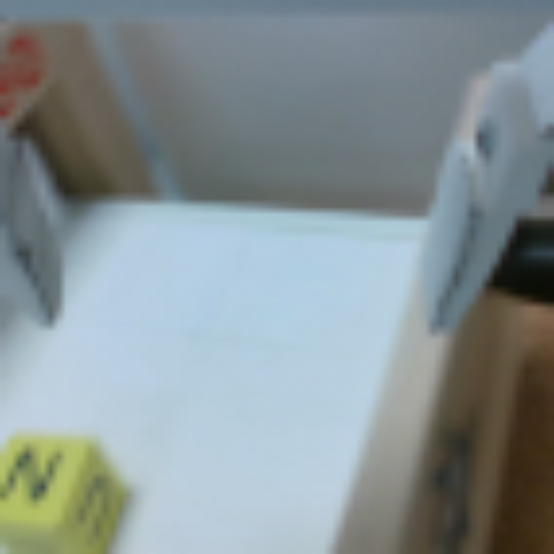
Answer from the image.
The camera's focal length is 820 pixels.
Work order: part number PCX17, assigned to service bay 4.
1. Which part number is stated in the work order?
The part number stated in the work order is PCX17.
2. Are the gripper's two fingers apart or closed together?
The gripper's two fingers are apart.
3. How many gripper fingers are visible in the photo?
Two gripper fingers
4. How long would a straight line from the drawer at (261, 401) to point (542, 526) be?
Roughly 5.1 in
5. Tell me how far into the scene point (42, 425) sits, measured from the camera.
Roughly 13.4 in
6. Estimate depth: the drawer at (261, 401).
Roughly 12.9 in
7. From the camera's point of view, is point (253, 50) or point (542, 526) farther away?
Point (253, 50)
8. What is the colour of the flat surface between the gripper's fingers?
The flat surface is white.
